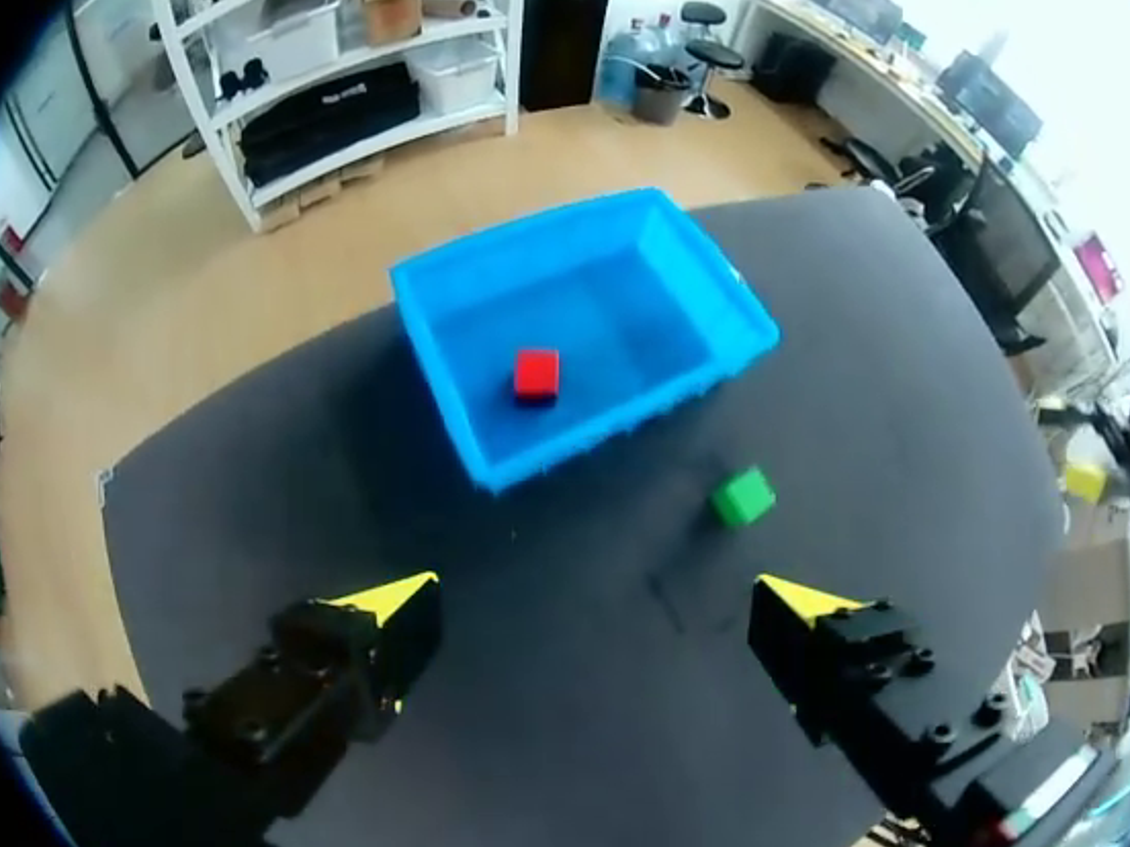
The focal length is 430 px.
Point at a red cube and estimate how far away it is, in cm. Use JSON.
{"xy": [537, 377], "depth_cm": 28.5}
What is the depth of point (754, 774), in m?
0.235
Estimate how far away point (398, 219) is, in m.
1.226
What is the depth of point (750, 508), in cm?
27.9
